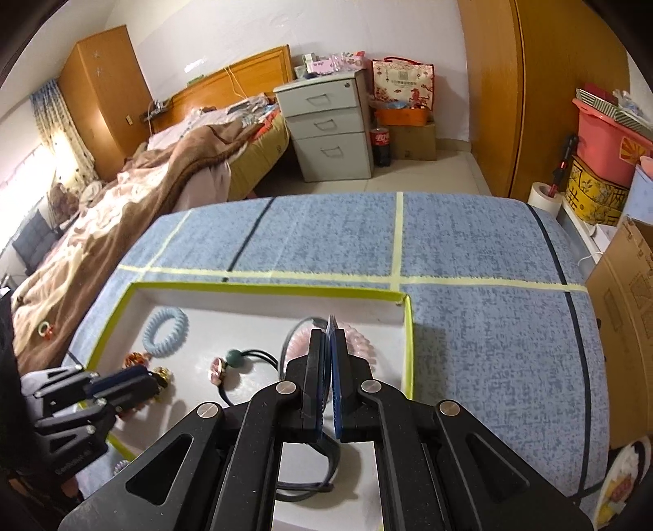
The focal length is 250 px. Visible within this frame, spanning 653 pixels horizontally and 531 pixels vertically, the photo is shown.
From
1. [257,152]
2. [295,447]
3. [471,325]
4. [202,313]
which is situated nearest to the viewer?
[295,447]

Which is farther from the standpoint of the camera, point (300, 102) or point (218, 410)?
point (300, 102)

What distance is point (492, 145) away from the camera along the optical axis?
808mm

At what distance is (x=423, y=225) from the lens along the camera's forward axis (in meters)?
0.215

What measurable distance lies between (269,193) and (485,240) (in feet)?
4.377

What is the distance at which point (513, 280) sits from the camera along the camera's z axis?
15.7 centimetres

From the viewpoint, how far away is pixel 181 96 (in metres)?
1.374

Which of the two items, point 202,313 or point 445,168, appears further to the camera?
point 445,168

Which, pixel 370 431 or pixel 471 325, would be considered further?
pixel 471 325

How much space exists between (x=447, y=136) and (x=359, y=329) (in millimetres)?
1643

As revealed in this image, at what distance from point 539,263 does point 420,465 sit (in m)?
0.206

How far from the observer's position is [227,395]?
0.150 metres

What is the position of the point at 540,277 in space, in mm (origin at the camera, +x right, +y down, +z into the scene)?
(177, 3, 150)

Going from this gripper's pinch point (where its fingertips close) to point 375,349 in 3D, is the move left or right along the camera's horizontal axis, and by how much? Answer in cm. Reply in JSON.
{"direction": "right", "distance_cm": 3.1}

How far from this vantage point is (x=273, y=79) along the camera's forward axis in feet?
3.903

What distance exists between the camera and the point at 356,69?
0.999 meters

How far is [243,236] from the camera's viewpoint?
0.874 ft

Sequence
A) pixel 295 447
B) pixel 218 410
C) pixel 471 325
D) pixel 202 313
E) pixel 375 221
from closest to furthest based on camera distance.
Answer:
pixel 218 410
pixel 295 447
pixel 471 325
pixel 202 313
pixel 375 221

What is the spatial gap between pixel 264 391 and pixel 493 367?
136 millimetres

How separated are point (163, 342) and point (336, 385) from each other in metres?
0.179

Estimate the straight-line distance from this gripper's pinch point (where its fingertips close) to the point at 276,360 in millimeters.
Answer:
50

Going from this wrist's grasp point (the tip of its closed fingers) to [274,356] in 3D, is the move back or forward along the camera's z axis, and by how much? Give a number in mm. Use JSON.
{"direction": "forward", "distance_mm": 35}

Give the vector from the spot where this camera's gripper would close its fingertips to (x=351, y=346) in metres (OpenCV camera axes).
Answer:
(0.015, 0.008, 0.021)

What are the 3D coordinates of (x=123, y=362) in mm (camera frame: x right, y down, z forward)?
(-208, 91, 185)

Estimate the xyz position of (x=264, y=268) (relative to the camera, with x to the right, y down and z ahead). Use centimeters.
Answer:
(-5.5, -0.5, 22.4)

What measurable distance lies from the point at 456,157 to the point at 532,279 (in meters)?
1.473

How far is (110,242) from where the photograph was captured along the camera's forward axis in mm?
534
